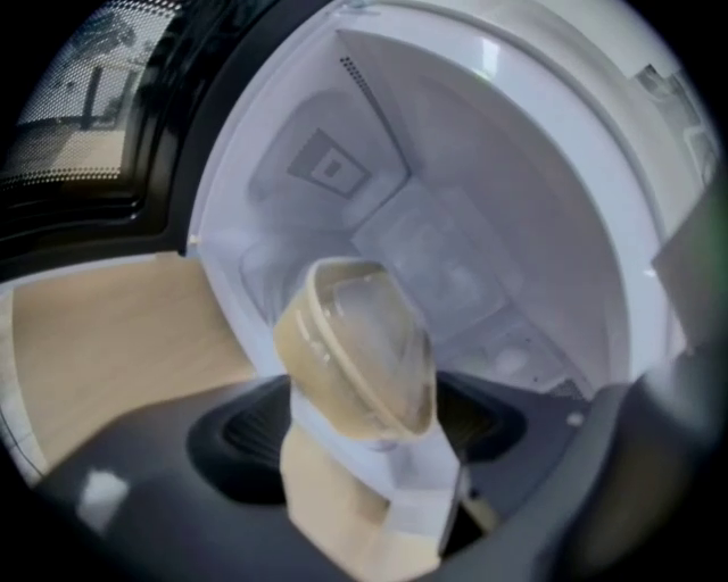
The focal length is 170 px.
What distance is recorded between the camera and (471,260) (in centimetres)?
23.1

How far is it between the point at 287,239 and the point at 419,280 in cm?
20.1

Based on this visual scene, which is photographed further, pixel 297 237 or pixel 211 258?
pixel 297 237

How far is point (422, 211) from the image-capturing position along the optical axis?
0.854 ft

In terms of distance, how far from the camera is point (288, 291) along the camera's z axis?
14.2cm

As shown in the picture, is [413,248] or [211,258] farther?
[413,248]

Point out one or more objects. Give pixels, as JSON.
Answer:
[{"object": "beige food container", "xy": [357, 352]}]

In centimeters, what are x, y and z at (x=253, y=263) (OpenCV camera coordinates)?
(-9.5, -2.3, 12.9)

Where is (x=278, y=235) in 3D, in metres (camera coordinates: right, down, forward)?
(-0.093, -0.059, 0.166)

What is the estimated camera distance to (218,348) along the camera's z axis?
0.11 meters

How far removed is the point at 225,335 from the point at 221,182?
0.387ft

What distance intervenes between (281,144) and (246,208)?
0.196 ft

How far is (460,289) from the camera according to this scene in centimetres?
24.0

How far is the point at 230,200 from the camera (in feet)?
0.33

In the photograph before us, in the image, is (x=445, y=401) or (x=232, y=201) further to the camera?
(x=232, y=201)

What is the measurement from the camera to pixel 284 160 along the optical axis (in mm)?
117

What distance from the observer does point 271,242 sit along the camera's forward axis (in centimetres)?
15.5

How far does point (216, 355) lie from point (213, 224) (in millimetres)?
103
